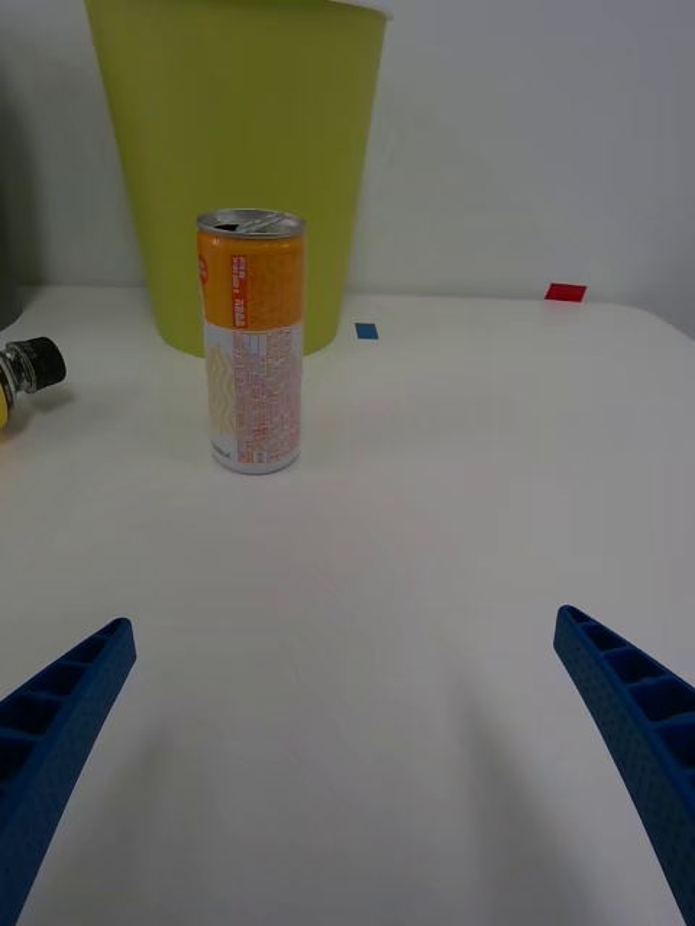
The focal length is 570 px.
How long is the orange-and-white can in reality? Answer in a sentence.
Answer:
I'd put the orange-and-white can at 13.9 cm.
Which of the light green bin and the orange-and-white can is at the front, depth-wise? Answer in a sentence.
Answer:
The closer one is the orange-and-white can.
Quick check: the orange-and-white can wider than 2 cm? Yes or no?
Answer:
Yes.
